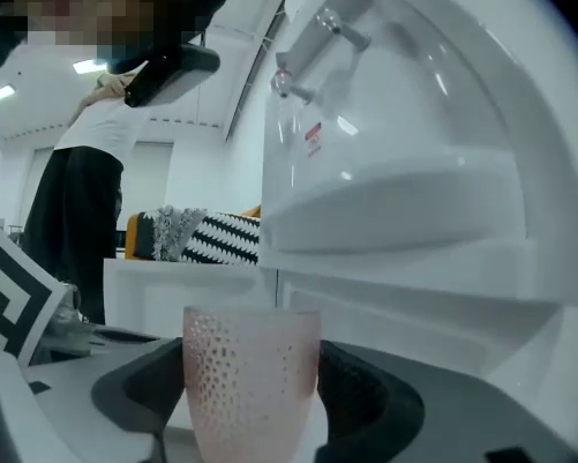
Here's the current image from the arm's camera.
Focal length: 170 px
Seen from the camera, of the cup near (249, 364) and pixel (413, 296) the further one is pixel (413, 296).
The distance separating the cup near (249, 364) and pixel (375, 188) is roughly 9 cm.
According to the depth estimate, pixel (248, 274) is 25 cm from the camera.
